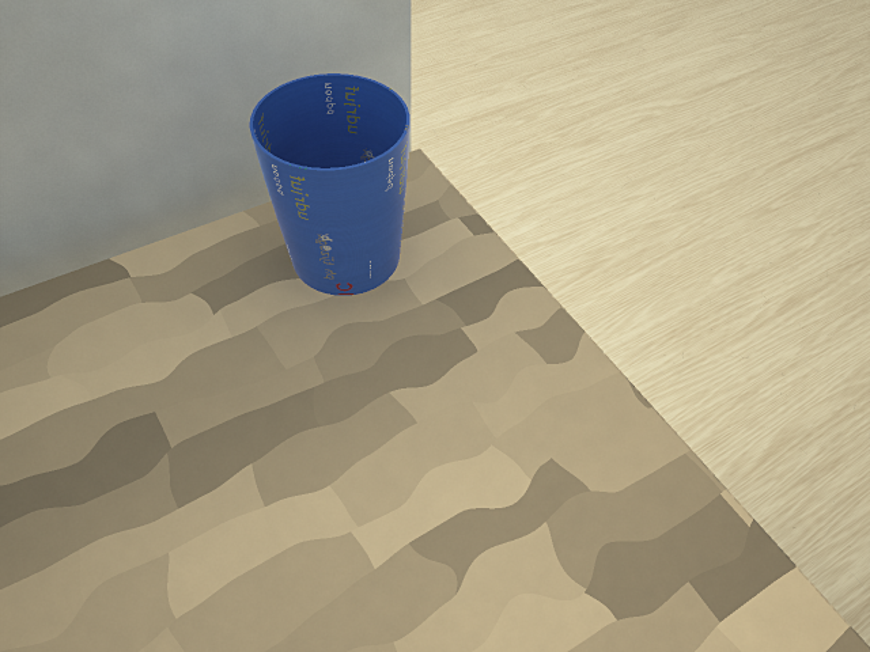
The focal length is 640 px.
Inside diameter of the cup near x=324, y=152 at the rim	2 inches
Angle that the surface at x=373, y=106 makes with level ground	87°
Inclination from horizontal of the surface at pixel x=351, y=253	86°
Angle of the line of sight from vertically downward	37°
